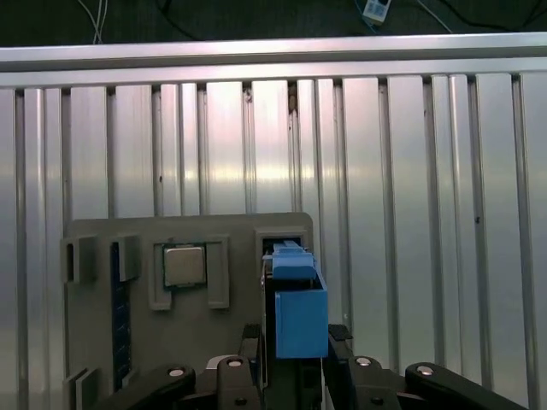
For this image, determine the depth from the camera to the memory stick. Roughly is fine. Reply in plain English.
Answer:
Looking through the camera, the memory stick is about 10 inches away.
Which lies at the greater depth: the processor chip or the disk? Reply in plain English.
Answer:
Comparing the processor chip with the disk, the object at greater depth is the processor chip.
